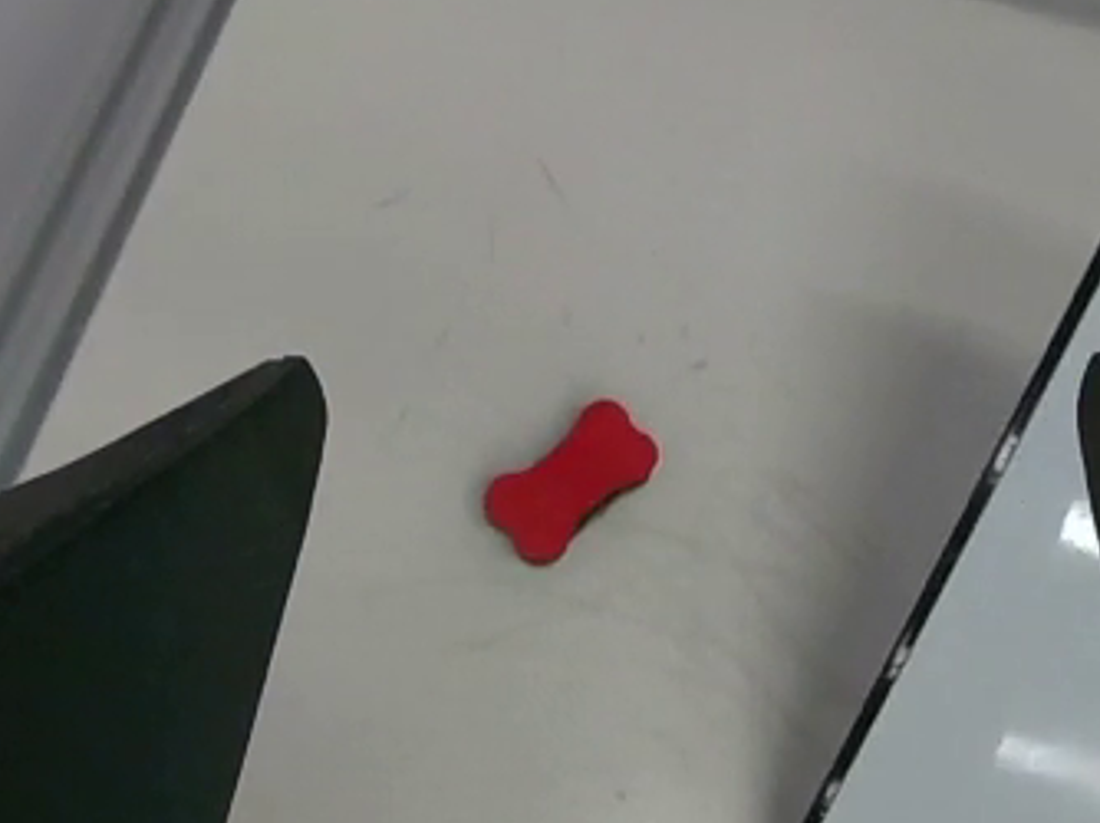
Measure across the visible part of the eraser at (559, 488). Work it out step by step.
Actual size ≈ 7.2 cm
Opposite edges: (504, 537), (635, 422)
Size in pixels = sqrt((635 - 504)^2 + (537 - 422)^2) = 174 px
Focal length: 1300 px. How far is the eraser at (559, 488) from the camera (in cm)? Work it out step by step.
Distance = focal length * actual size / size in pixels = 1300 * 7.2 / 174 = 53.8 cm
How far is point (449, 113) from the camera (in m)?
0.630
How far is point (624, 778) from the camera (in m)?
0.499
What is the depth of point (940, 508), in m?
0.572
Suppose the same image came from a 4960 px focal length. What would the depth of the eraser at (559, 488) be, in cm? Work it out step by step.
Distance = focal length * actual size / size in pixels = 4960 * 7.2 / 174 = 205.2 cm
